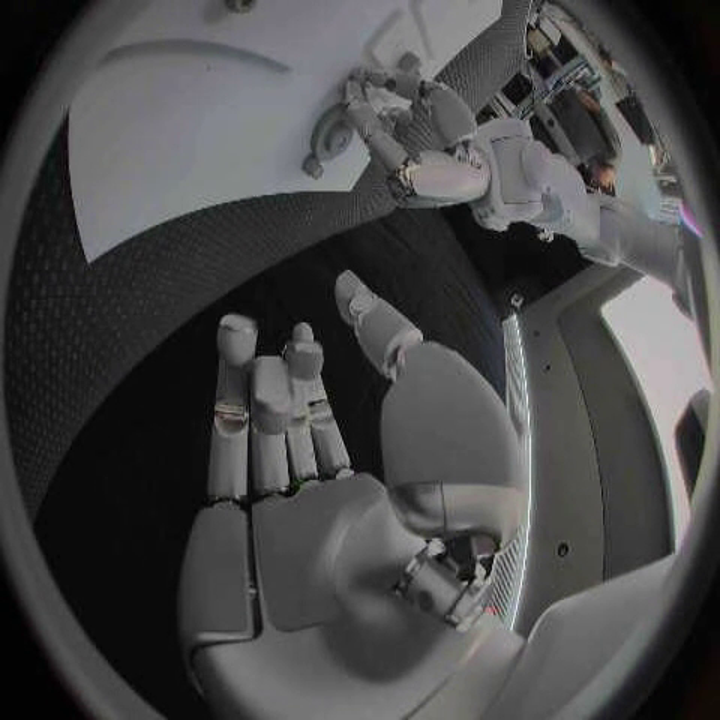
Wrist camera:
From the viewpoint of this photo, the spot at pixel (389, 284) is 1147 millimeters away.
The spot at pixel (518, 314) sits 2419 millimeters from the camera.
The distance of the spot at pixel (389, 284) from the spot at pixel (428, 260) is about 665 millimeters.
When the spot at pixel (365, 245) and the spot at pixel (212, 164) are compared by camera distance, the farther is the spot at pixel (365, 245).
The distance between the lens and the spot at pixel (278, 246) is 309 millimeters.
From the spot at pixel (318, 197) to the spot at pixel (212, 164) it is 207 millimeters.
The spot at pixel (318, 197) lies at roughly 288 millimeters from the camera.
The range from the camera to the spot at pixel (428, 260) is 1561 millimeters.
